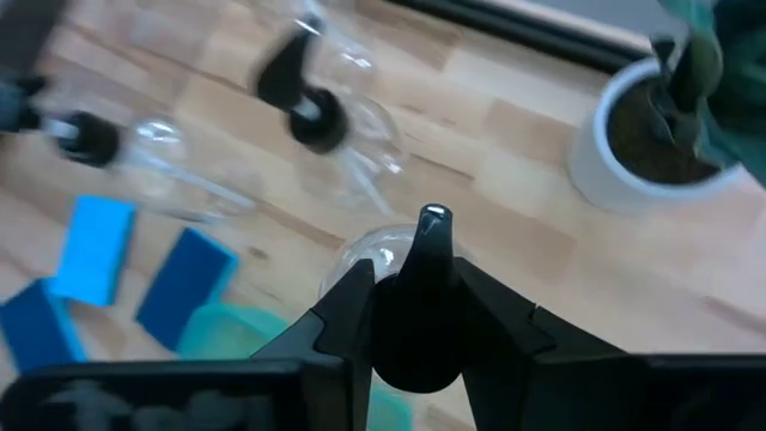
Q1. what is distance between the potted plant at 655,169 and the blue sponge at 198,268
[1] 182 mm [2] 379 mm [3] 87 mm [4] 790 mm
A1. [2]

